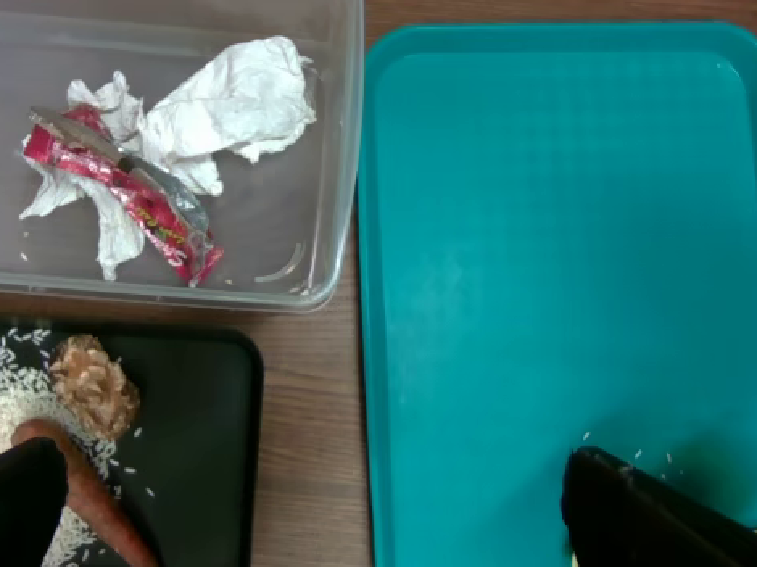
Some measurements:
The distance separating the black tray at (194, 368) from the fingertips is 26.3 centimeters.
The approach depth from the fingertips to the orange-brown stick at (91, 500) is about 15.3 centimeters.
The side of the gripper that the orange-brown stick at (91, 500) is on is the left.
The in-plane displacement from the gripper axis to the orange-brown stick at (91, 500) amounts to 13.5 centimeters to the left and 18.4 centimeters down.
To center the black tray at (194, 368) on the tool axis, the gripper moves 8.0 centimeters to the left and 13.1 centimeters down.
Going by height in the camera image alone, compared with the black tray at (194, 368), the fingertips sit lower.
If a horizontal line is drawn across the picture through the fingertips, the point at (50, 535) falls below it.
